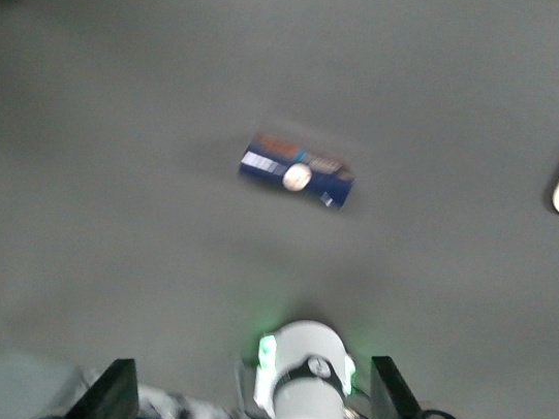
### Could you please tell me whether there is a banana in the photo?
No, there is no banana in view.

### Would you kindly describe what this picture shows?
A small dark blue and brown box lies on a plain grey surface, with a white robotic device with green lights and two dark gripper fingers at the bottom edge.

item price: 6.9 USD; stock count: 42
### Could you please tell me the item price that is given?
6.9 USD

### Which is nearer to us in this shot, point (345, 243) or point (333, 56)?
point (333, 56)

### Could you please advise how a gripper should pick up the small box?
Gently, across its narrow sides.

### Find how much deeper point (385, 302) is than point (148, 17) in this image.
about 121 mm

